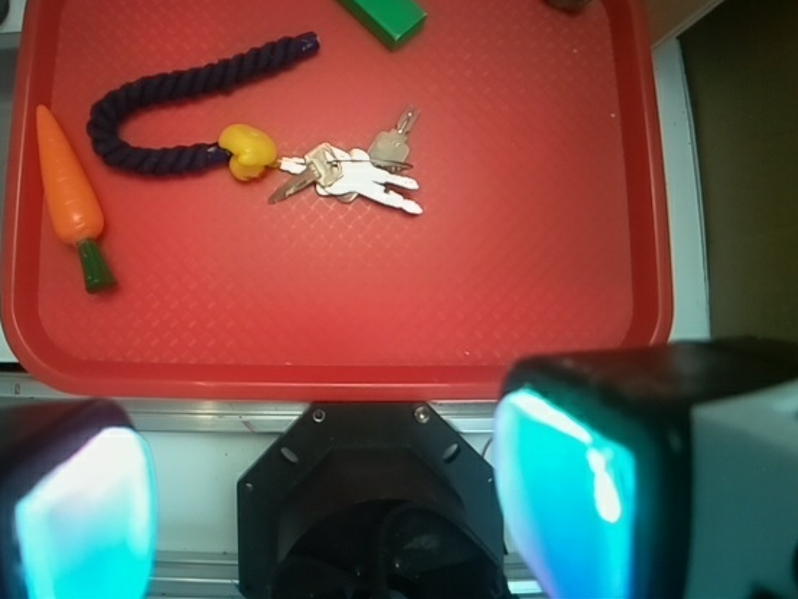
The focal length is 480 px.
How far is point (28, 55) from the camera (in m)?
0.294
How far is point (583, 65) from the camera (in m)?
0.313
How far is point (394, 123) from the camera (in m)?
0.307
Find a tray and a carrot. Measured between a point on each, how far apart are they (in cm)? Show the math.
Tray: pixel (538, 296), depth ≈ 29.8 cm
Carrot: pixel (71, 189), depth ≈ 28.5 cm
Difference in the image plane ≈ 29.7 cm
Depth difference = 29.8 - 28.5 = 1.3 cm
Straight-line distance = sqrt(difference in the image plane^2 + depth difference^2) = sqrt(29.7^2 + 1.3^2) = 29.7 cm
